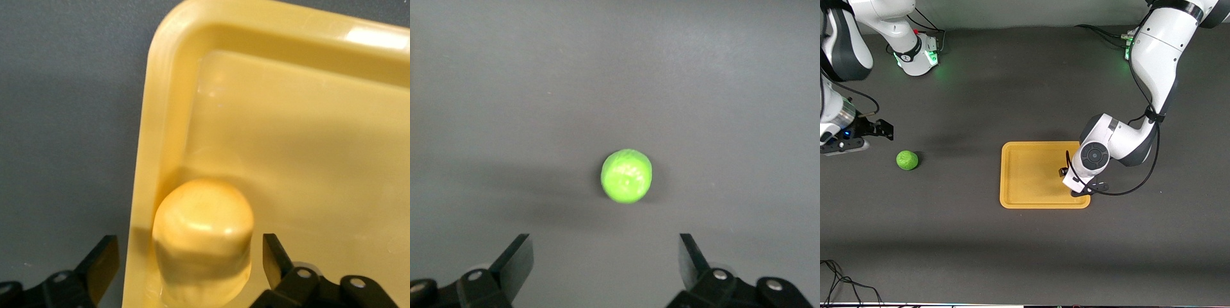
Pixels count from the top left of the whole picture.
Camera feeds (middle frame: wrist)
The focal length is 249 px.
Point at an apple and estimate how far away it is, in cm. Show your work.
Pixel: (626, 175)
Endpoints: (626, 149), (626, 203)
Size in pixels = 203 − 149 = 54 px
Physical size ≈ 7.6 cm
Distance = focal length × physical size / size in pixels = 249 × 7.6 / 54 = 35.0 cm
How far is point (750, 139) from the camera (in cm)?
37.7
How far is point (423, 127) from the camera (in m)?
0.385
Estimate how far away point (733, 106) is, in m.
0.369
